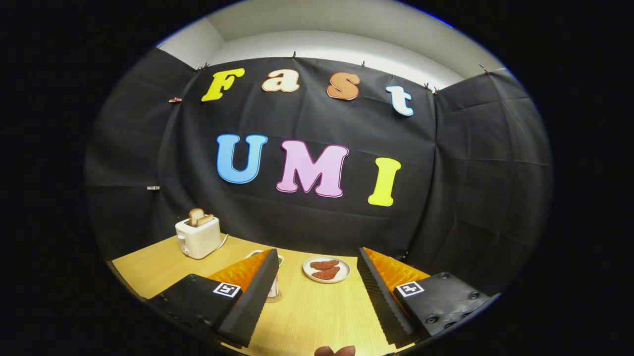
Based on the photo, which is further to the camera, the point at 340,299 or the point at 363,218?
the point at 363,218

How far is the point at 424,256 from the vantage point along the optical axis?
0.74 metres

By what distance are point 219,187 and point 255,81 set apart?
0.81m

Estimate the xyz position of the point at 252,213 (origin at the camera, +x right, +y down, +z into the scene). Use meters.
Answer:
(-0.380, 0.183, 0.830)

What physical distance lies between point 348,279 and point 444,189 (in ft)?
2.50

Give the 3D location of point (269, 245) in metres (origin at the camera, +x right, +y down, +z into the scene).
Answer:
(-0.296, 0.404, 0.843)

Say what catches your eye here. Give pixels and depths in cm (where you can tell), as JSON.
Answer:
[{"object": "wooden table", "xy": [307, 311]}, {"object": "white plate", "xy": [342, 277], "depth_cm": 53.8}, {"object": "white toaster", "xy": [199, 238], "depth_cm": 47.5}, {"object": "pale upright container", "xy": [273, 288]}]

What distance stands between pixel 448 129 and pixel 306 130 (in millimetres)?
892

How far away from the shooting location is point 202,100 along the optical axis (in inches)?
30.36

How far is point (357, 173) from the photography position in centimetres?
83.1

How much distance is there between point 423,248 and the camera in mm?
779

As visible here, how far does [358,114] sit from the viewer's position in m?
0.81

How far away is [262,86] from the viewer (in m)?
0.78

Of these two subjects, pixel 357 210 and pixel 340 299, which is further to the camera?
pixel 357 210

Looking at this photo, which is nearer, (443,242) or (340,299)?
(340,299)

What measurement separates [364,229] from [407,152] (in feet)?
1.86

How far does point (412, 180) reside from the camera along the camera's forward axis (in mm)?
843

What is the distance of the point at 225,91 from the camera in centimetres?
77.3
